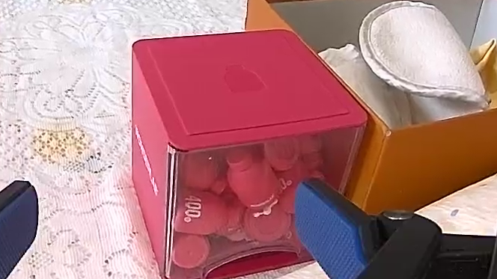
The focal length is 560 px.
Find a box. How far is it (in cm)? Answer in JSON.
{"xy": [236, 116], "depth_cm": 28.8}
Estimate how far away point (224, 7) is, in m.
0.678
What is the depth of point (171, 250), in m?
0.308
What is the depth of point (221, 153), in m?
0.277
